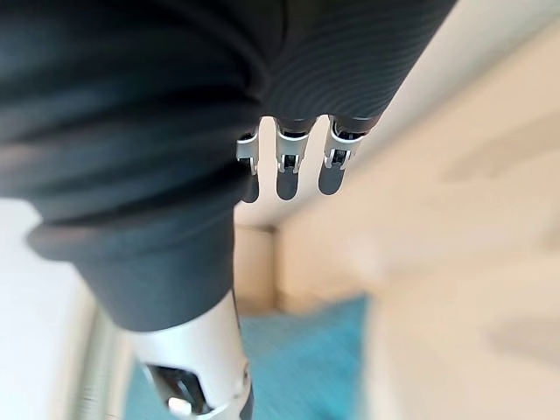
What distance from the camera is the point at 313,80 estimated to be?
2.75 inches

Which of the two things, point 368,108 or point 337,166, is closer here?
point 368,108

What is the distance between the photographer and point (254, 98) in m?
0.06

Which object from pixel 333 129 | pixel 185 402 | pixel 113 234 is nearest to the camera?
pixel 113 234

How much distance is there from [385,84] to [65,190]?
82 mm

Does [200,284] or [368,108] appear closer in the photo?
[200,284]

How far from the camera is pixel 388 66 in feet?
0.22

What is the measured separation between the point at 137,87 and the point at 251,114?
0.02 m

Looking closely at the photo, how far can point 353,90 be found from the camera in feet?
0.25

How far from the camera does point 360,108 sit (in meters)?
0.08

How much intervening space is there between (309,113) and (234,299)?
61 mm

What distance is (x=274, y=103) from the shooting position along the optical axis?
0.08 metres

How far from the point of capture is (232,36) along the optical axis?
4.8cm

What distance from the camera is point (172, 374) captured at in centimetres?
7.3

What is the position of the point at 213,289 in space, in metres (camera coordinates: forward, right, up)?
(0.067, -0.015, -0.017)

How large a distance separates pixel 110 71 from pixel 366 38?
53 millimetres

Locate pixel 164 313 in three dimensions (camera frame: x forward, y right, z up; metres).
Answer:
(0.063, -0.026, -0.022)

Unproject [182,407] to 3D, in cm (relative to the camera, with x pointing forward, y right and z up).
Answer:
(7.7, -2.7, -5.5)

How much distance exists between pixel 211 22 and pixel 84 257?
50 mm

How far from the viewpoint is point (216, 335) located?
73mm

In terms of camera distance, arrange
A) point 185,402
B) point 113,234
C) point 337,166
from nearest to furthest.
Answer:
point 113,234, point 185,402, point 337,166

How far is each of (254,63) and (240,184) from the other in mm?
25

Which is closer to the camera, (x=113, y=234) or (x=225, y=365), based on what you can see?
(x=113, y=234)
